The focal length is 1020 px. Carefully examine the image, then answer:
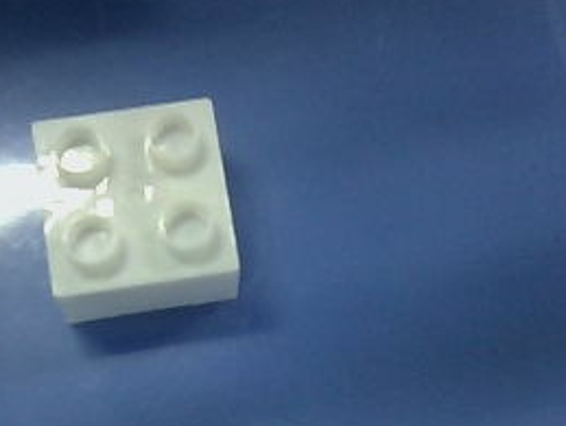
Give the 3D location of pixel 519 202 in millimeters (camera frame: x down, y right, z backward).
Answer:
(-2, 45, -198)

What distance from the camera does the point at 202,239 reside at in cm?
16.8

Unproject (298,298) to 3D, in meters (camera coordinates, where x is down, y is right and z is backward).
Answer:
(0.016, 0.003, -0.190)

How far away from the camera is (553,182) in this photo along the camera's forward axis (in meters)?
0.200

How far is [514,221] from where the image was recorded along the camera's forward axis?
0.197m

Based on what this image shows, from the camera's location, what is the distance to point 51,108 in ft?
0.653

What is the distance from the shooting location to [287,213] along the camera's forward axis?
0.195 metres

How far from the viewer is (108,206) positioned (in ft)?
0.563

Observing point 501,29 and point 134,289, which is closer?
point 134,289

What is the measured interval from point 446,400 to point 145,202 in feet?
0.215

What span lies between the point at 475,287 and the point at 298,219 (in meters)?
0.035

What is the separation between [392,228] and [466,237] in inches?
0.55

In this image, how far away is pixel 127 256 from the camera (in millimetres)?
169

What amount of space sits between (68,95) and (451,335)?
8.7cm

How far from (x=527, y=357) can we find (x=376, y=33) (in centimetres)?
7.0

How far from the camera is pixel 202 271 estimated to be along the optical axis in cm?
16.9

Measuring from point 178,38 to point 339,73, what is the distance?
33mm

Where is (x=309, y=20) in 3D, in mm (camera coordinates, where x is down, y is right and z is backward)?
(-38, 5, -208)

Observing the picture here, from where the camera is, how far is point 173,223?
0.172 meters
